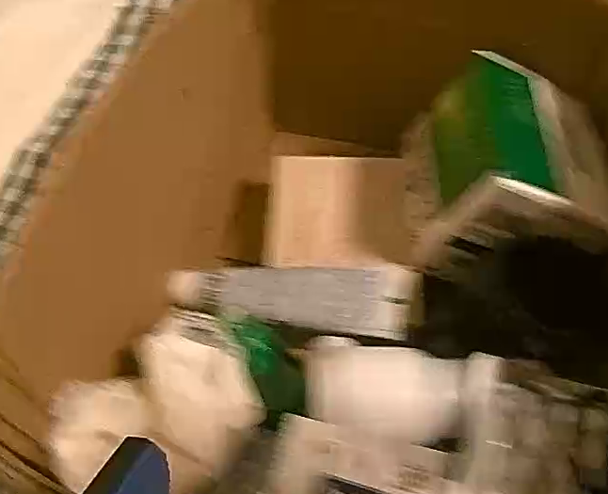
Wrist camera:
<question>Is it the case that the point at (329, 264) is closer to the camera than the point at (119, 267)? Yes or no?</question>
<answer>No.</answer>
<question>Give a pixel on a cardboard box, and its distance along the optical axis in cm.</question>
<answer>(372, 37), 28 centimetres</answer>
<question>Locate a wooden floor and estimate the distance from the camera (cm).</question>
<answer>I'd need a view that shows the wooden floor, and this one doesn't.</answer>
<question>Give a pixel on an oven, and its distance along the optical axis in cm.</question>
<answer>I can't answer that: there isn't an oven in the photo.</answer>
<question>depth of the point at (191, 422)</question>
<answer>From where the picture was taken, the point at (191, 422) is about 19 centimetres away.</answer>
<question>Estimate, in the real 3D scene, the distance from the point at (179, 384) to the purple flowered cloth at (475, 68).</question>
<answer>This image doesn't seem to have a purple flowered cloth in it.</answer>
